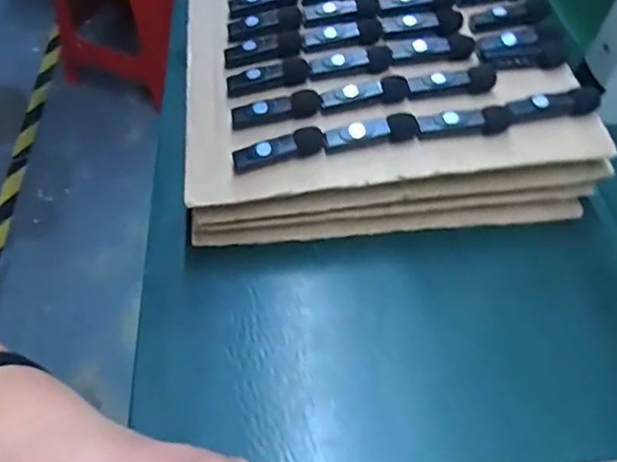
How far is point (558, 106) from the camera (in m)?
0.373
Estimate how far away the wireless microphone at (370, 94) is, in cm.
40.5
